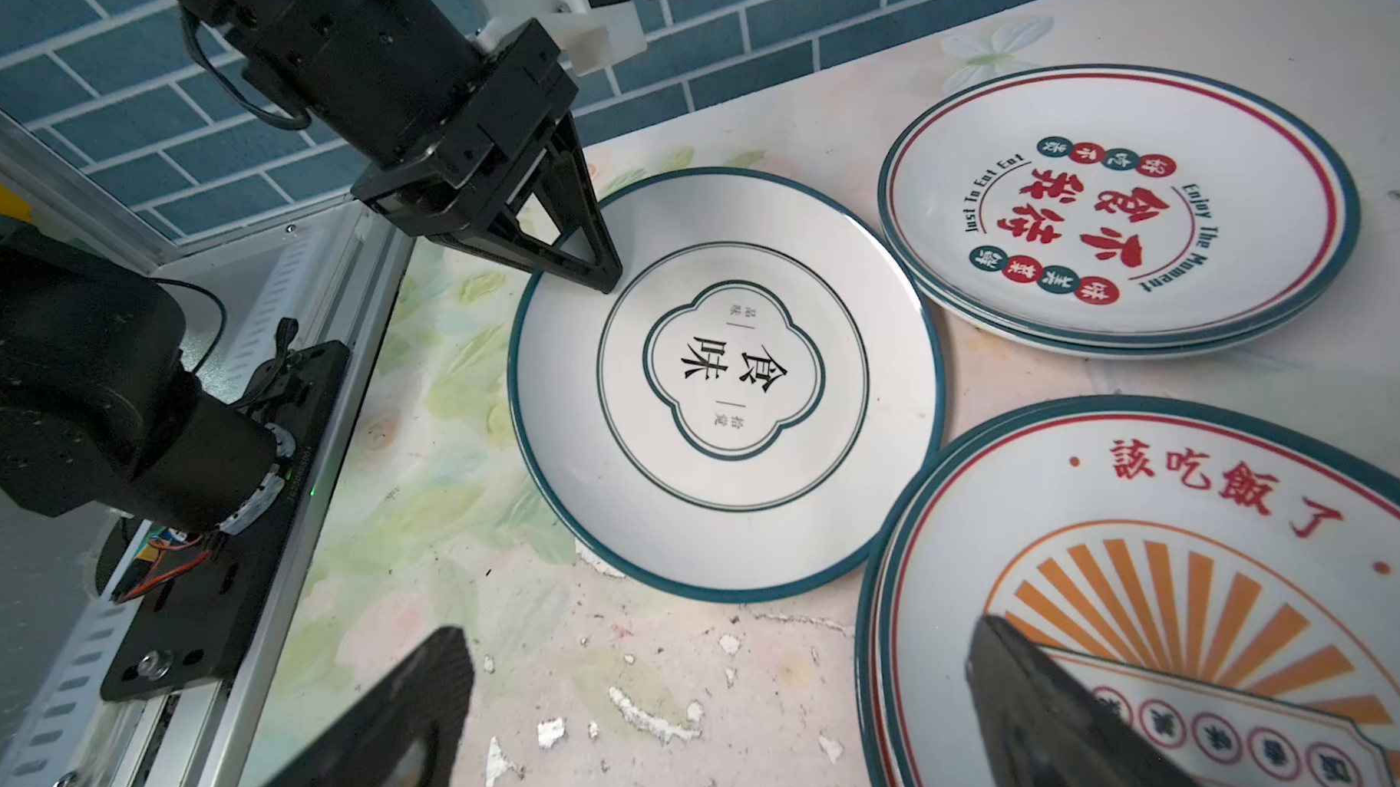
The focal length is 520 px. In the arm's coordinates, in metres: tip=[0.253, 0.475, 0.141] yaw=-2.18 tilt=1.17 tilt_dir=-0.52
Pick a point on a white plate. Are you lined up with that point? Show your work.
White plate: at (1223, 590)
Going straight down, the gripper lands at: (780, 729)
Offset right in the image ≈ 0.152 m
Offset up in the image ≈ 0.028 m
Image right, in the arm's axes = (cos(yaw), sin(yaw)) = (cos(-2.18), sin(-2.18)) = (-0.572, -0.820)
Image up, in the arm's axes = (-sin(yaw), cos(yaw)) = (0.820, -0.572)
Move = offset right · image right + offset up · image up = 0.152 · (-0.572, -0.820) + 0.028 · (0.820, -0.572) = (-0.064, -0.141) m
Target = tip + move = (0.253, 0.475) + (-0.064, -0.141) = (0.189, 0.334) m
Length of the move = √((-0.064)² + (-0.141)²) = 0.155 m
Lined up (within 0.02 m)? 0.155 ≥ 0.02, so no
